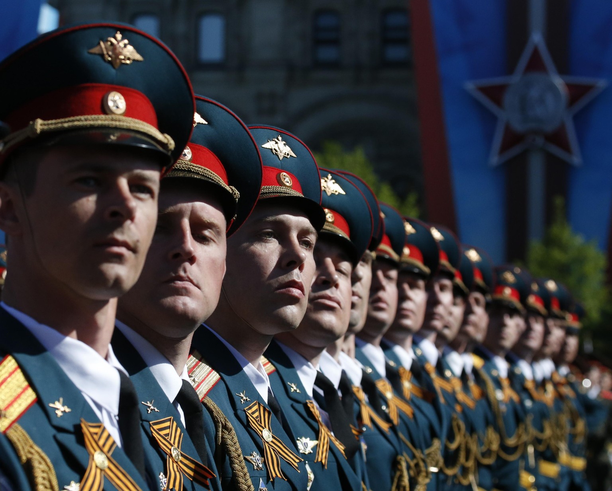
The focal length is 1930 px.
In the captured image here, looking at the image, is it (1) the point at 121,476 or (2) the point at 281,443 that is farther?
(2) the point at 281,443

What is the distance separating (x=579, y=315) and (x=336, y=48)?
36.0 metres

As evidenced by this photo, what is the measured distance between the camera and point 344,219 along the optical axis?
873 centimetres

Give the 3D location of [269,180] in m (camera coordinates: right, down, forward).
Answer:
(-0.13, -0.24, 7.01)

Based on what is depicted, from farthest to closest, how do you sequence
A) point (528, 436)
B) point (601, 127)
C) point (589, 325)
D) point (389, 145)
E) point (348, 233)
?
1. point (389, 145)
2. point (601, 127)
3. point (589, 325)
4. point (528, 436)
5. point (348, 233)

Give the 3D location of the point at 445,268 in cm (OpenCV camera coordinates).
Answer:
(98, 16, 1358)

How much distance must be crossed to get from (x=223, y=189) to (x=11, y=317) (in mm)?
1481

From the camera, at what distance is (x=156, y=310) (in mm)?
5207

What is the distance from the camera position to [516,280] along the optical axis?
1837cm

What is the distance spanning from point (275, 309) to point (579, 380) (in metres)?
21.4

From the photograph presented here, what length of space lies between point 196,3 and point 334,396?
53549 mm

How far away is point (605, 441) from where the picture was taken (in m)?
22.6

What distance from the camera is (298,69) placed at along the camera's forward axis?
60437 millimetres

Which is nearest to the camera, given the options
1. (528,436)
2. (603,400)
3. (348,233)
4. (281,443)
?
(281,443)

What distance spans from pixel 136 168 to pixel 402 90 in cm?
5602

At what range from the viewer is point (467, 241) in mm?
52375

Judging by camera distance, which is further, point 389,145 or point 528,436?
point 389,145

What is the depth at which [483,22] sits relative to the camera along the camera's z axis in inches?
1977

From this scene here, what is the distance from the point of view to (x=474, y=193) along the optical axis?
169 ft

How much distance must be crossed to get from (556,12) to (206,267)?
1812 inches

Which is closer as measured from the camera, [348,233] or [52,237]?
[52,237]

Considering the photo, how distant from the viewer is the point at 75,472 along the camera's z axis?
409 centimetres

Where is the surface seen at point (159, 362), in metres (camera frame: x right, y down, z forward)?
(-0.41, 0.32, 5.35)
